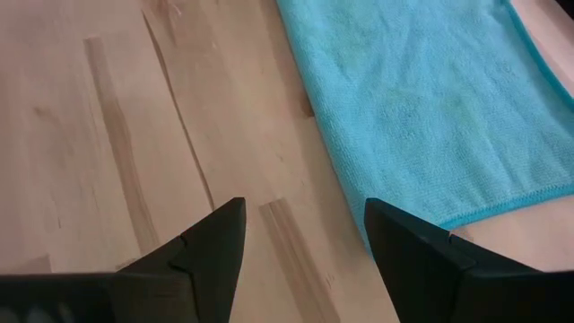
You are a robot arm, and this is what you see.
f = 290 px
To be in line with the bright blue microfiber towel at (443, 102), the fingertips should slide 103mm right.
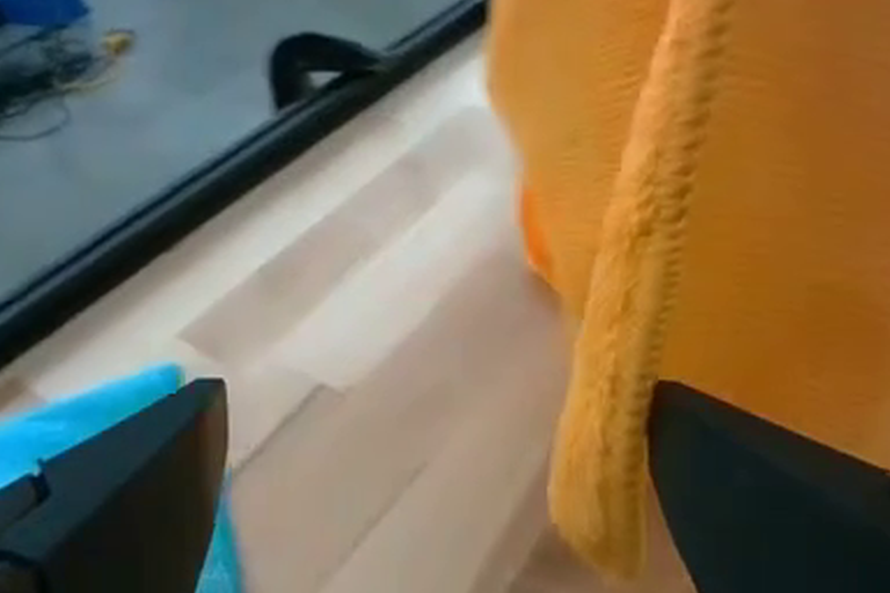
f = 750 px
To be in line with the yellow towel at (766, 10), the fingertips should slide 46mm right.
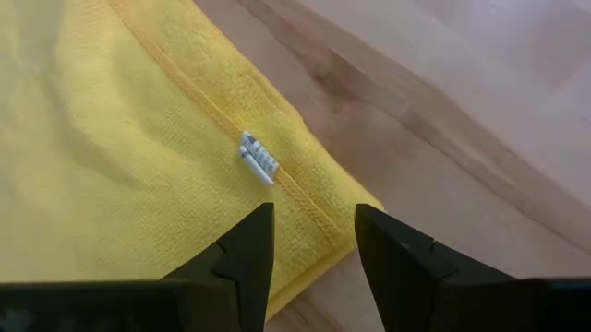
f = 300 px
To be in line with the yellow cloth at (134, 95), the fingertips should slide 86mm left.
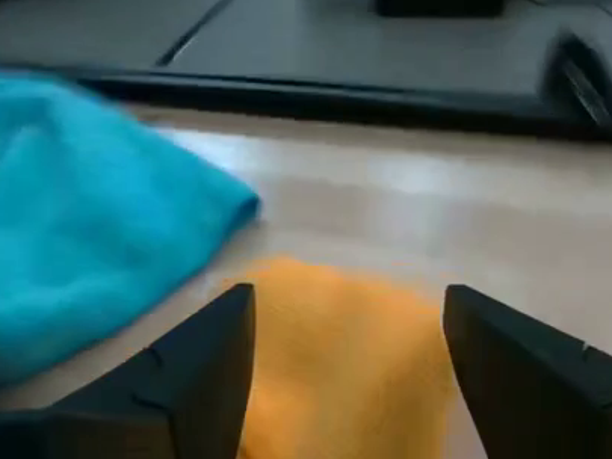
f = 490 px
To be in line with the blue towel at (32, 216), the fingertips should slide 149mm left.
